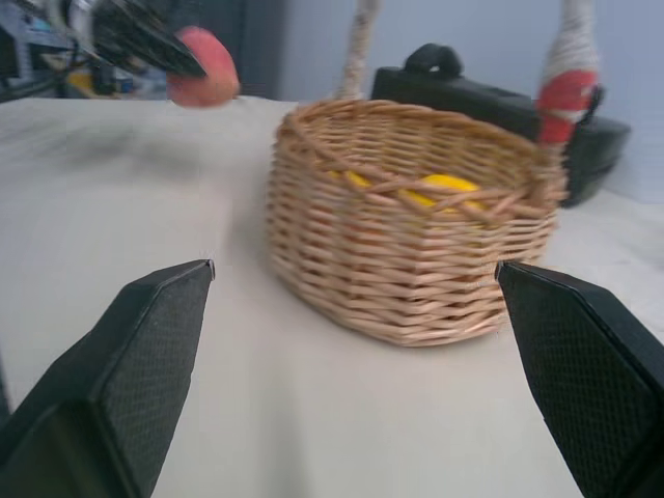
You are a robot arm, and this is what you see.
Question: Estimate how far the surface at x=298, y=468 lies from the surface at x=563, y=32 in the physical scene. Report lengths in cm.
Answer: Roughly 24.9cm.

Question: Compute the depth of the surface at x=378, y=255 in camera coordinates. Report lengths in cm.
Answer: Roughly 22.5cm.

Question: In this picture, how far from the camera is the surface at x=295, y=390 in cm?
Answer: Roughly 21.3cm.

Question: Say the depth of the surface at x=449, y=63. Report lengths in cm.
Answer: Roughly 67.8cm.

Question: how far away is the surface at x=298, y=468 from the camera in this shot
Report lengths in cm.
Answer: Roughly 17.7cm.

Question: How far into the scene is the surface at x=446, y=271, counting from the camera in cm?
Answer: Roughly 21.5cm.

